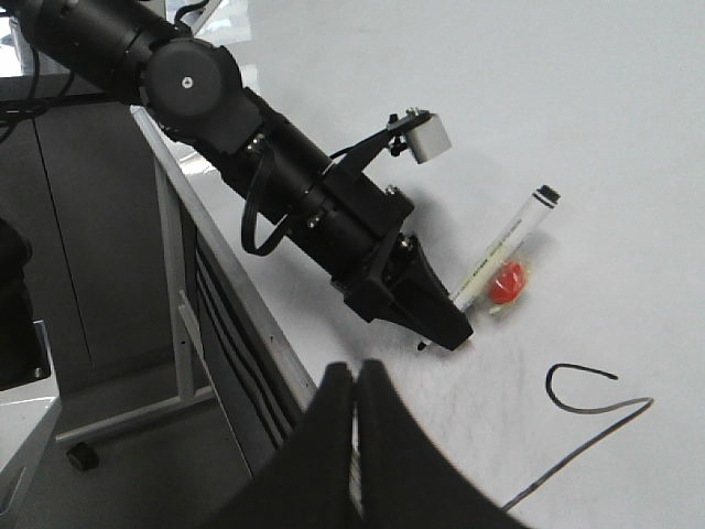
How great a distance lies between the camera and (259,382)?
2.121 feet

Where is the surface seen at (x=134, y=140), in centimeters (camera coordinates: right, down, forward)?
(-41.5, -21.0, 101.5)

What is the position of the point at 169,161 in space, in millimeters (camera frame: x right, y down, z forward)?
(-244, -118, 702)

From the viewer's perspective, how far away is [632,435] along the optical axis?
0.290 meters

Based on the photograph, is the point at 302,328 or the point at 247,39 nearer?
the point at 302,328

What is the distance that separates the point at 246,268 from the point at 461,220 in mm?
227

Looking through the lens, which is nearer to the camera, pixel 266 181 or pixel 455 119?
pixel 266 181

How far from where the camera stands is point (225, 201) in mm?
593

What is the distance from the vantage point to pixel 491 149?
0.409m

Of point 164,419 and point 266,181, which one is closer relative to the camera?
point 266,181

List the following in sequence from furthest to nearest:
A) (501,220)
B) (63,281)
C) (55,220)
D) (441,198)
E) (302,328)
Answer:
(63,281), (55,220), (302,328), (441,198), (501,220)

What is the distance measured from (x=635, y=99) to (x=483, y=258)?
0.141 meters

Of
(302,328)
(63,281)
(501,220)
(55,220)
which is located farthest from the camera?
(63,281)

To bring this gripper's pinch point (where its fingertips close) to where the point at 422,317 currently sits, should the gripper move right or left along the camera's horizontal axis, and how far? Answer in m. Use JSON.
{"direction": "right", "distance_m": 0.040}

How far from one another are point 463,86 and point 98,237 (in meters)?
0.916

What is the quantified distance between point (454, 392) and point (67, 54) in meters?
0.306

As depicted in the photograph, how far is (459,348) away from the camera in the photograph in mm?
365

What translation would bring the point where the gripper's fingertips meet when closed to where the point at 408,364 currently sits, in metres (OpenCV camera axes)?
(0.036, 0.047, 0.266)

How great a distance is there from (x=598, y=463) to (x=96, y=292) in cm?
114.9

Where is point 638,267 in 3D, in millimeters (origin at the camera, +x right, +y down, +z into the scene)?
(165, 8, 318)

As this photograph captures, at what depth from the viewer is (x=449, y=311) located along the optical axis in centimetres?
33.8

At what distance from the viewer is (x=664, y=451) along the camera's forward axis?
279mm

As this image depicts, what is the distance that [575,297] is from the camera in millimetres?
333

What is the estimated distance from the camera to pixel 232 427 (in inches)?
32.67

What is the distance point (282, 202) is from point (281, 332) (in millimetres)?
184

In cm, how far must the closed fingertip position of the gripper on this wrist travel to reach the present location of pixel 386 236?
20.1

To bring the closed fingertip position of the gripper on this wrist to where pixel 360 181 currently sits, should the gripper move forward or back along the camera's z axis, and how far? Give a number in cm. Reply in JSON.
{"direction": "forward", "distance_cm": 20.0}
